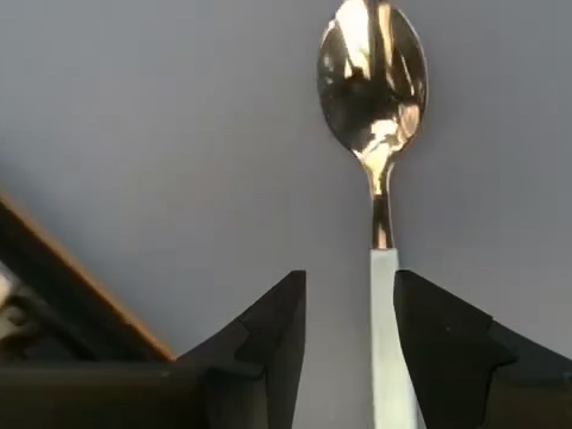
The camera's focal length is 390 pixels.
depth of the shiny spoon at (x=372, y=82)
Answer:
The camera sees the shiny spoon at (x=372, y=82) at a depth of 10.1 cm.
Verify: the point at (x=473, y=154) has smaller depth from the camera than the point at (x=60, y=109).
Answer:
Yes
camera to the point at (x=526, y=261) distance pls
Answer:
In this image, the depth of the point at (x=526, y=261) is roughly 10.9 cm.
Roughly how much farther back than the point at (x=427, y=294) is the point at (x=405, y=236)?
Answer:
The distance from the camera to the point at (x=405, y=236) exceeds that to the point at (x=427, y=294) by 3.1 cm.
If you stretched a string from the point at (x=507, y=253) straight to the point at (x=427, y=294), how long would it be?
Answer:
The segment joining the point at (x=507, y=253) and the point at (x=427, y=294) has a length of 4.2 cm.
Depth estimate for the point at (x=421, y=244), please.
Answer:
The distance from the camera to the point at (x=421, y=244) is 11.6 cm.
